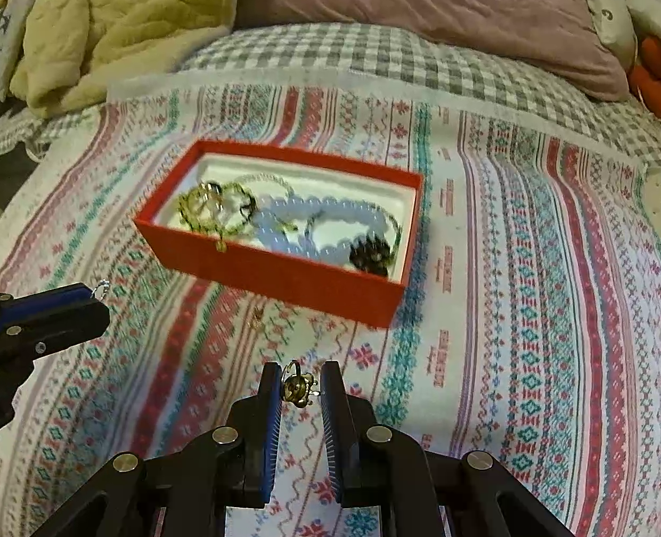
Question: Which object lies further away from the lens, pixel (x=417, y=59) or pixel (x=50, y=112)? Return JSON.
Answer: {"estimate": "pixel (x=50, y=112)"}

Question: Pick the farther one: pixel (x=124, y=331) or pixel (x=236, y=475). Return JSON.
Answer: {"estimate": "pixel (x=124, y=331)"}

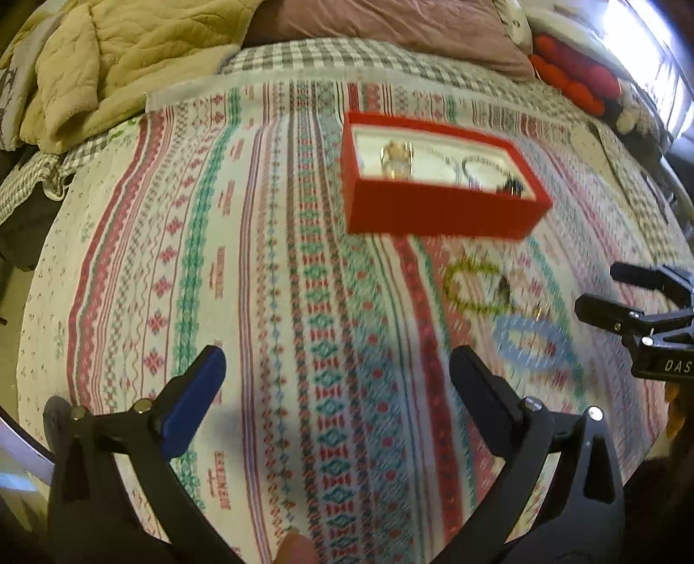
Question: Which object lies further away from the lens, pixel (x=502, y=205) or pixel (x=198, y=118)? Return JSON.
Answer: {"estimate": "pixel (x=198, y=118)"}

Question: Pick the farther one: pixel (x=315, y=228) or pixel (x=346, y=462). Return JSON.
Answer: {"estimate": "pixel (x=315, y=228)"}

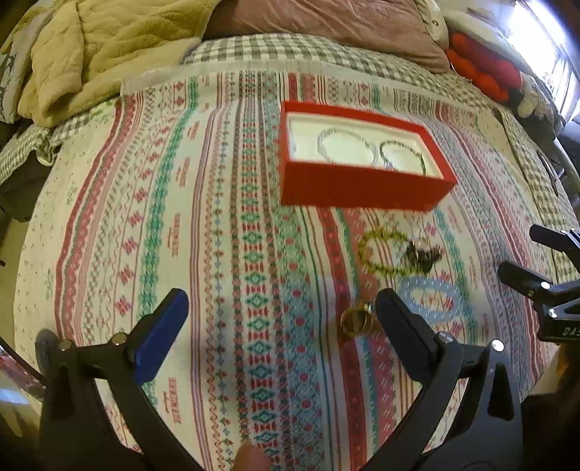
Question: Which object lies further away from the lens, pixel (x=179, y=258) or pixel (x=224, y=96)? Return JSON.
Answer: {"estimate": "pixel (x=224, y=96)"}

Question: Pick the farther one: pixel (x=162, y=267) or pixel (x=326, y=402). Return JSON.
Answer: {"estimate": "pixel (x=162, y=267)"}

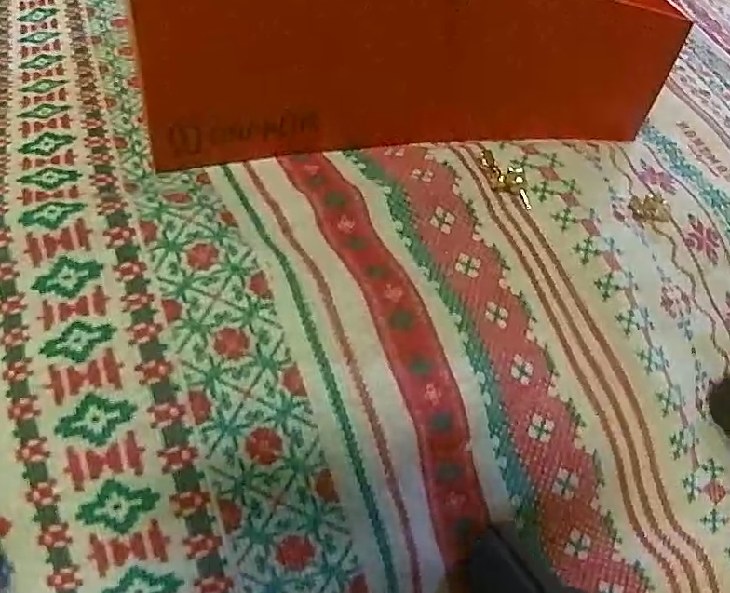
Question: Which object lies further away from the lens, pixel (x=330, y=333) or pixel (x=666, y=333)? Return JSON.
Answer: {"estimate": "pixel (x=666, y=333)"}

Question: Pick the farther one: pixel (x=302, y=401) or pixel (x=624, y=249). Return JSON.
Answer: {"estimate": "pixel (x=624, y=249)"}

